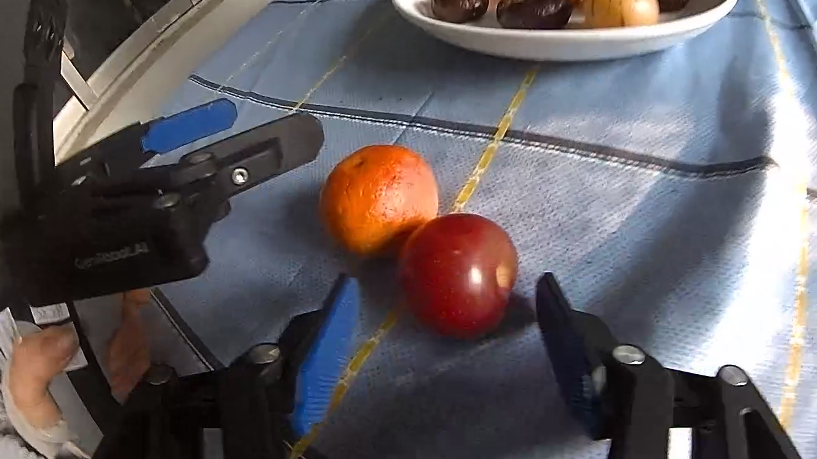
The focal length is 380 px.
### For someone behind the camera facing the same way, is the white oval plate near (569,39) on their right-hand side?
Options: yes | no
yes

### Is the strip of image to the left of the white oval plate near (569,39) wider than the strip to its right?
Options: yes | no
yes

### In pixel coordinates with the origin at the top-left and y increasing downward, which has the smaller y value: the orange near (378,197) or the red fruit near (458,274)?
Options: the orange | the red fruit
the orange

